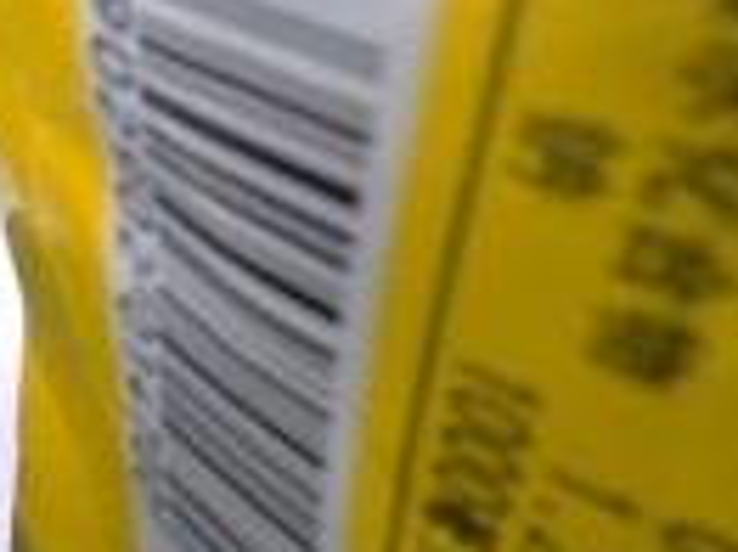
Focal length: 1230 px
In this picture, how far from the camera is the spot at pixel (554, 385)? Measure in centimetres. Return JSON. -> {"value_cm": 6.5}
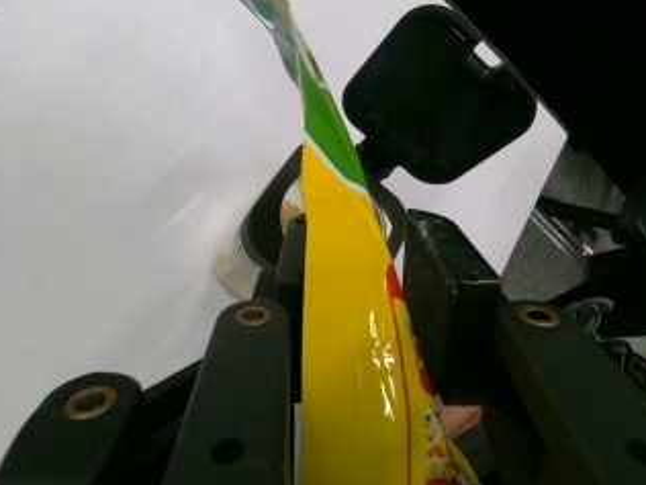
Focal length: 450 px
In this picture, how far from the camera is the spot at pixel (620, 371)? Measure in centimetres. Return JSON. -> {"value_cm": 6.1}
